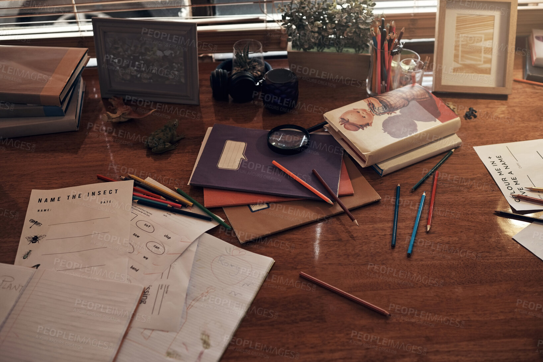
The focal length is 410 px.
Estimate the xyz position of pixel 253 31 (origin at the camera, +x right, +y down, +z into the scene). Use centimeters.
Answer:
(-7, -55, 149)

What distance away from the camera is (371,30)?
1243mm

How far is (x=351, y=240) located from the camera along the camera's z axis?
90 cm

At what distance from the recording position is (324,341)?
74 centimetres

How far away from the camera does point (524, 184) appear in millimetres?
999

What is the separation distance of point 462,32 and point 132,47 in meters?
1.03

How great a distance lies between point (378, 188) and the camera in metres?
1.01

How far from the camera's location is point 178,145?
113 centimetres

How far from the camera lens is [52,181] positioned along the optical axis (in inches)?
40.3

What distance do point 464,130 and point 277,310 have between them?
77 cm

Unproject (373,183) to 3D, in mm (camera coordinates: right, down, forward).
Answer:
(257, 6, 1024)

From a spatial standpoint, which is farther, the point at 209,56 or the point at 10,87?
the point at 209,56

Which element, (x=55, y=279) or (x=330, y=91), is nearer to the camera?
(x=55, y=279)

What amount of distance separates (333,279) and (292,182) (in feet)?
0.87

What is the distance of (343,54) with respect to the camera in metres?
1.29

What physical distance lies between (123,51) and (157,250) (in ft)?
2.21

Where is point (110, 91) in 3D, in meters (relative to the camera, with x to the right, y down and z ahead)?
(-0.50, -0.28, 1.27)

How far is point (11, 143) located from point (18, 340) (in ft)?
2.05

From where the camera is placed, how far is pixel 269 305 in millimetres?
784

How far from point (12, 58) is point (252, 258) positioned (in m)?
0.95

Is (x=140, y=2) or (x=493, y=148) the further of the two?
(x=140, y=2)

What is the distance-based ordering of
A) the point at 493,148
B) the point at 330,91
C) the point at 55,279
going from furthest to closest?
the point at 330,91, the point at 493,148, the point at 55,279

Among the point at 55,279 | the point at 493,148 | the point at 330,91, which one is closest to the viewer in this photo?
the point at 55,279
